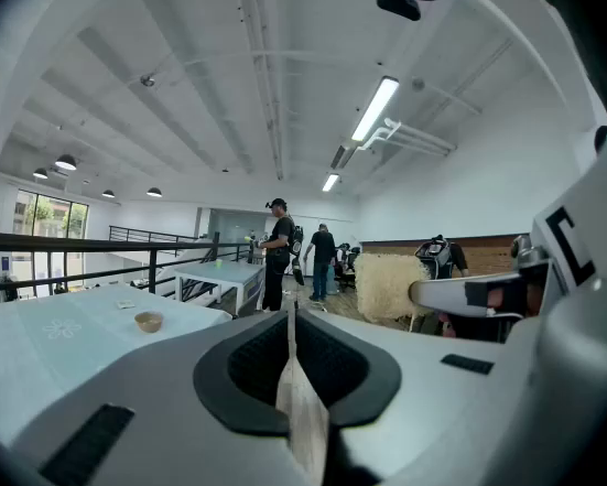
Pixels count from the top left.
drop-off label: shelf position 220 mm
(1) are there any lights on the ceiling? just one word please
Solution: yes
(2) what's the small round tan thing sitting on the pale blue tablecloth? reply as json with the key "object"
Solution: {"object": "bowl"}
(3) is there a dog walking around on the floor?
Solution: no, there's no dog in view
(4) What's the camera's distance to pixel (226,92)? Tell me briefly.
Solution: Somewhere near 2.02 m.
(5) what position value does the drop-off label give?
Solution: the label gives a shelf position of 220 mm.
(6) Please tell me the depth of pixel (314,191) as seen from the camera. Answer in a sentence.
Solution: I'd say 5.78 m.
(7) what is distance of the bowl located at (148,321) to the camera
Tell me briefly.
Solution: Depth: 0.47 m.
